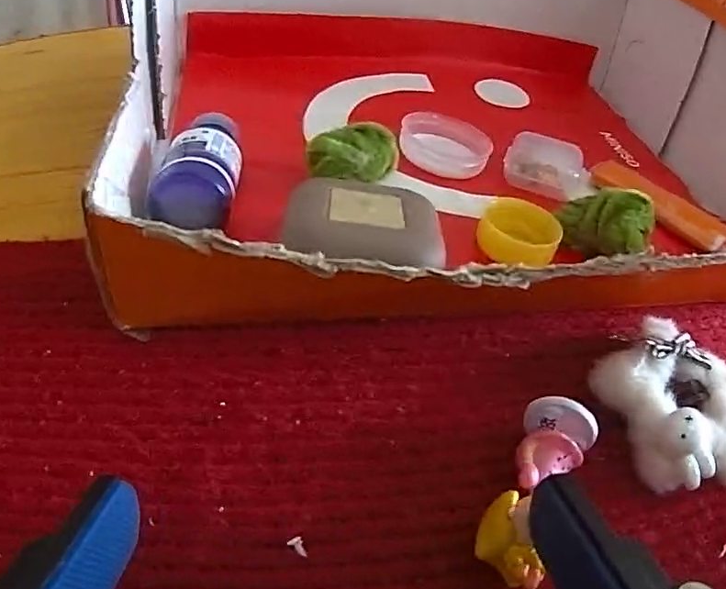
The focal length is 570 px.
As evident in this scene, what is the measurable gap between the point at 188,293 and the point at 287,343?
1.37 inches

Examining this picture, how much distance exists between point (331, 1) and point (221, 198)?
0.598 ft

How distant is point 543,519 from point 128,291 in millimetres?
119

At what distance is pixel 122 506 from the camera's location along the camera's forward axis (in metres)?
0.098

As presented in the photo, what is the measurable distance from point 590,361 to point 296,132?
0.525 feet

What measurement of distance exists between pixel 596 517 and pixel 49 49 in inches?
16.30

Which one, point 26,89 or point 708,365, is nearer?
point 708,365

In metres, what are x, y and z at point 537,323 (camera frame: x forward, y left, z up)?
(0.187, -0.060, -0.009)

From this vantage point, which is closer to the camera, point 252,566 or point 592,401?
point 252,566

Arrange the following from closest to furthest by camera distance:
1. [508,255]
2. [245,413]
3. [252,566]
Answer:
1. [252,566]
2. [245,413]
3. [508,255]

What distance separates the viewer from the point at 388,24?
0.304 m

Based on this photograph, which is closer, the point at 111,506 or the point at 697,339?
the point at 111,506

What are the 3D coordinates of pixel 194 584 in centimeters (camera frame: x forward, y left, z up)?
(11.3, 3.8, -6.7)

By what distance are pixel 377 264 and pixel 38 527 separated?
0.350 ft

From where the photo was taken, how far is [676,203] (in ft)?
0.751

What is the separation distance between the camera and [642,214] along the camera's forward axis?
0.616 feet

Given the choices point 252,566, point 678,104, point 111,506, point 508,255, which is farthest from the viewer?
point 678,104

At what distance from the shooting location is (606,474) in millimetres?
149

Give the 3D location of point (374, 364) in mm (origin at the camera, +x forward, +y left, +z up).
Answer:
(165, -3, -21)

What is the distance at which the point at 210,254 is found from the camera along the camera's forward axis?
0.430ft

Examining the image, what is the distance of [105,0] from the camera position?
1.089 metres

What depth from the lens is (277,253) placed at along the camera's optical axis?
0.428 ft

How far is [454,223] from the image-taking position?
21.2cm
